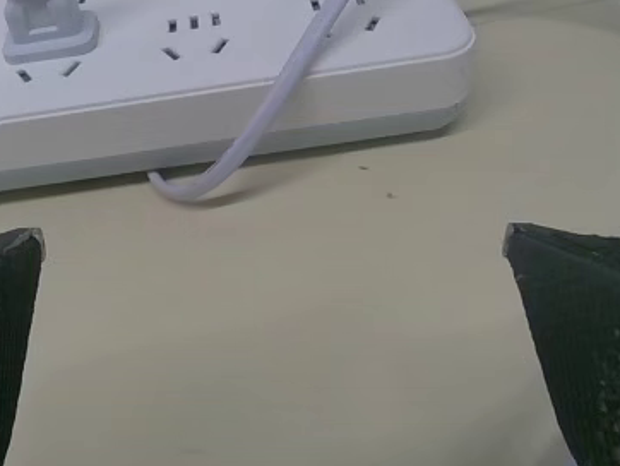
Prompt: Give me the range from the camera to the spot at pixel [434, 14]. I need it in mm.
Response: 203

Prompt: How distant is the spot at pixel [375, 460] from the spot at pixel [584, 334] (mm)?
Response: 66

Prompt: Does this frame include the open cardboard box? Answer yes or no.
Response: no

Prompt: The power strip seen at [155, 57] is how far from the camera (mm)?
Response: 193

